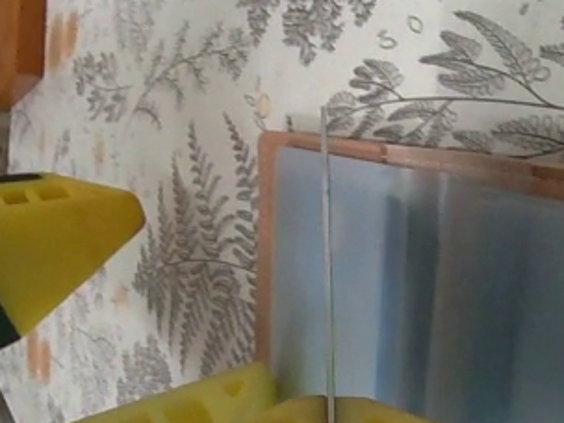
Question: Tell me the distance from the viewpoint to the spot at pixel (x=347, y=95). In millimetres, please. Format: JSON
Answer: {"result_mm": 183}

Question: How much extra depth does the spot at pixel (x=89, y=292) have over the spot at pixel (x=533, y=223)? In millimetres, please. Format: JSON
Answer: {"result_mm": 253}

Question: Of the spot at pixel (x=512, y=39) and the spot at pixel (x=115, y=342), which has the smaller depth? Format: JSON
Answer: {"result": "spot at pixel (x=512, y=39)"}

